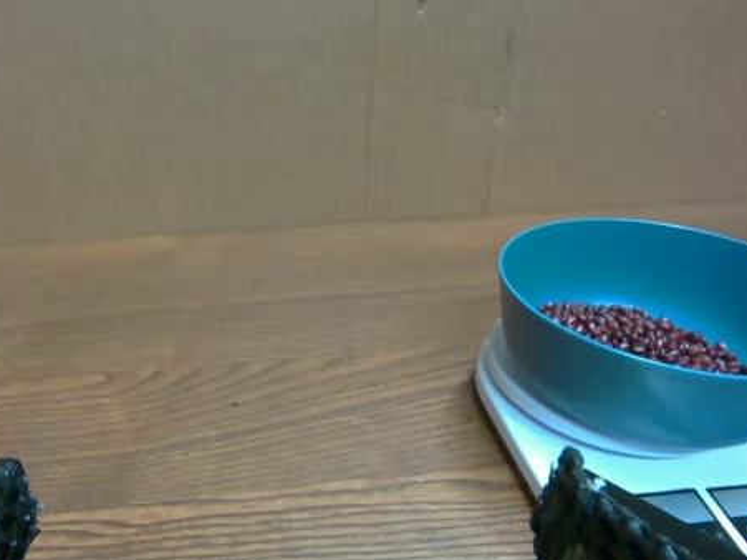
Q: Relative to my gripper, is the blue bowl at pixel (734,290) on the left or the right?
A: Pretty sure it's right.
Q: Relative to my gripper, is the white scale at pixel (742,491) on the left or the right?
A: Pretty sure it's right.
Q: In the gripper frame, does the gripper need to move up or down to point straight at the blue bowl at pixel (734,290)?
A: It's down.
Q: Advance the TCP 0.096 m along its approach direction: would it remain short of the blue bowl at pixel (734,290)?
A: yes
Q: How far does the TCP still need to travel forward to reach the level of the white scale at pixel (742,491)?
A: Something like 124 mm.
